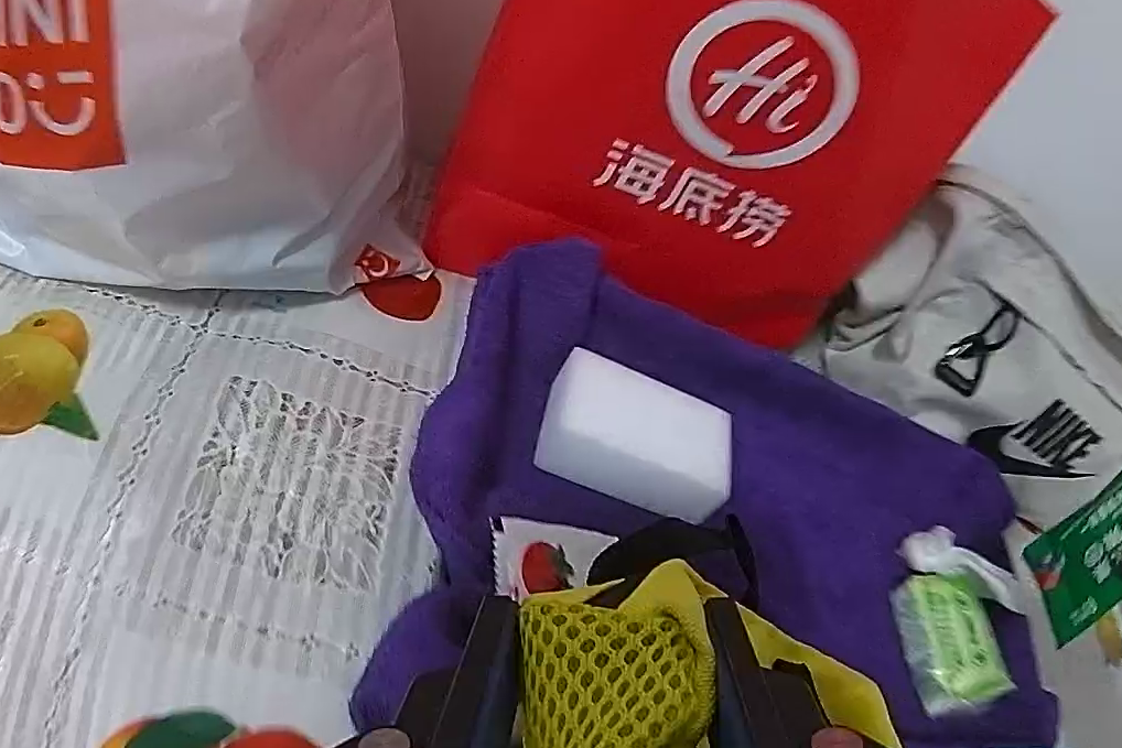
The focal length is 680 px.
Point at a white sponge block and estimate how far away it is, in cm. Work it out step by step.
Location: (621, 432)
Edge pixels: (547, 403), (731, 474)
Size in pixels = √((731 − 547)² + (474 − 403)²) = 197 px
Real size ≈ 8.5 cm
Distance = focal length × real size / size in pixels = 680 × 8.5 / 197 = 29.3 cm
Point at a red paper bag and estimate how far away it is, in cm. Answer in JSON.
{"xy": [743, 50], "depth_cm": 24.3}
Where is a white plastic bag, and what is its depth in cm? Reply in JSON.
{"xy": [155, 84], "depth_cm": 14.7}
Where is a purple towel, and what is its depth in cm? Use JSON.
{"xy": [835, 477], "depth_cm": 37.1}
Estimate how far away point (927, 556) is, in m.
0.335
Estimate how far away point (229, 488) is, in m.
0.220
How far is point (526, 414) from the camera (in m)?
0.293
